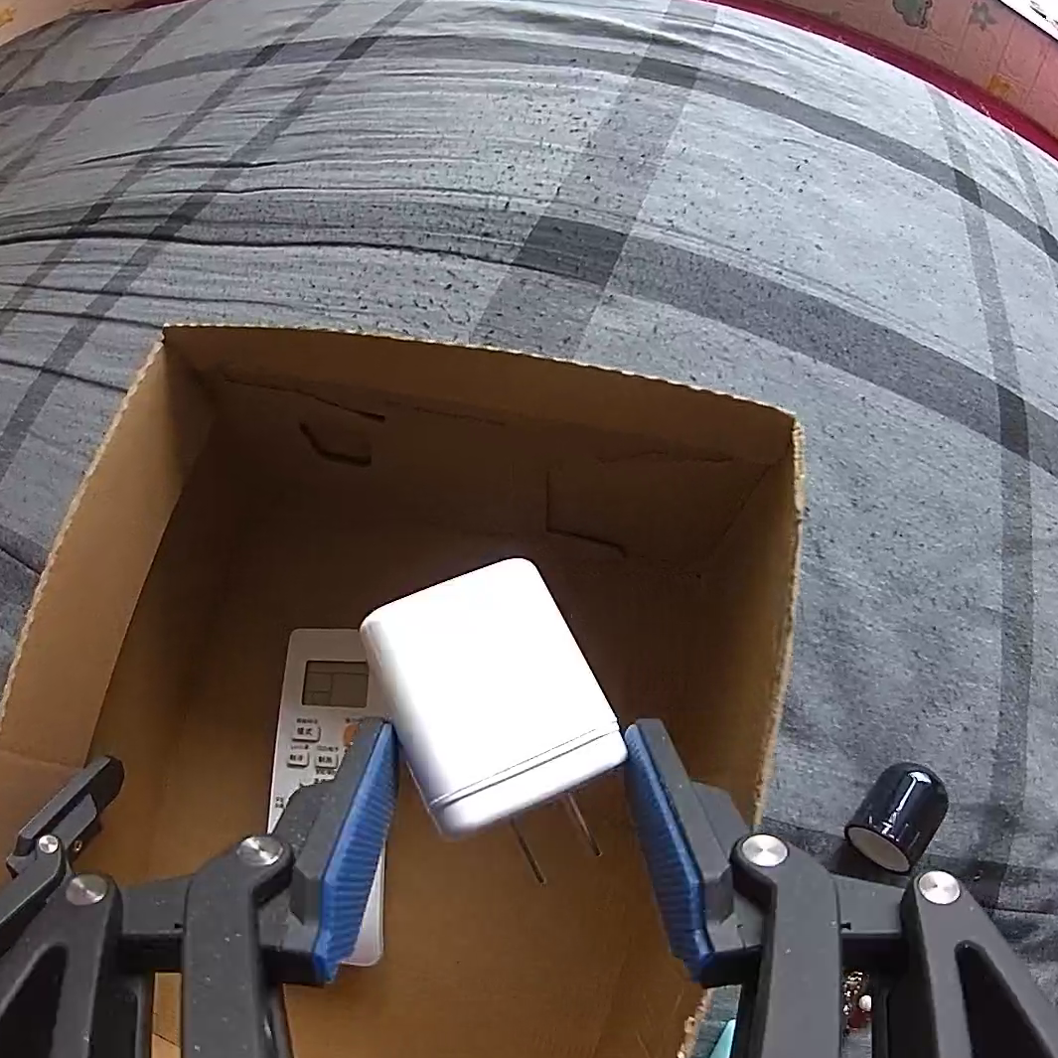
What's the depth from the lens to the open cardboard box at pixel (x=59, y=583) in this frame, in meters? 0.155
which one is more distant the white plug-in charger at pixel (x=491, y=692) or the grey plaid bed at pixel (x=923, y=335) grey plaid bed
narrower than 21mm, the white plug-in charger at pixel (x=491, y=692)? nope
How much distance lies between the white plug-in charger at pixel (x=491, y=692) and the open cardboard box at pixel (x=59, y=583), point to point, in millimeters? 146
